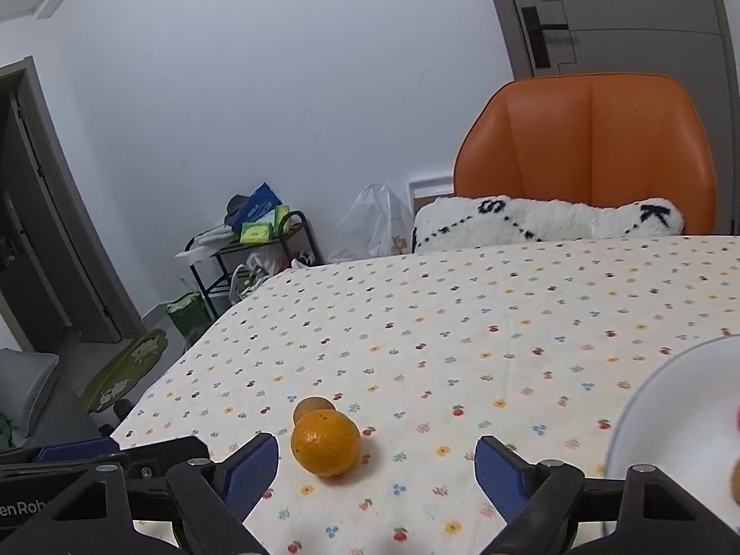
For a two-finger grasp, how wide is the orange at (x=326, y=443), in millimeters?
about 40 mm
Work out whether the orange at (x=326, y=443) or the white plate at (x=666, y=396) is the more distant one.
the orange
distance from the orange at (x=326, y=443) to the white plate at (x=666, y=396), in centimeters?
about 17.6 cm
